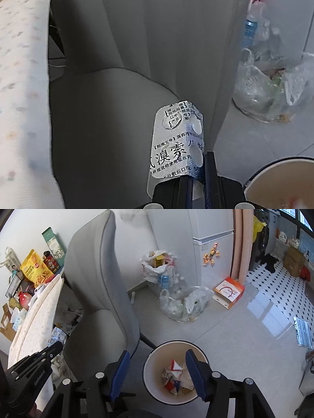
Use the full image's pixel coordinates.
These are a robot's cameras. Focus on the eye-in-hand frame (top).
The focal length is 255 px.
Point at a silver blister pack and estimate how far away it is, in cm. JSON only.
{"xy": [177, 139], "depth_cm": 11.3}
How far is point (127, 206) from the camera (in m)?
0.399
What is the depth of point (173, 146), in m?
0.112
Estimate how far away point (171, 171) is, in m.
0.104
